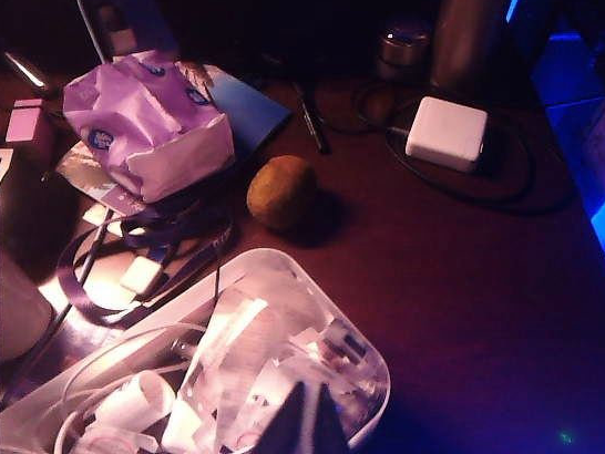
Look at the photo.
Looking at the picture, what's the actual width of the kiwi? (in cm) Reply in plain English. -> The real-world width of the kiwi is close to 6.1 cm.
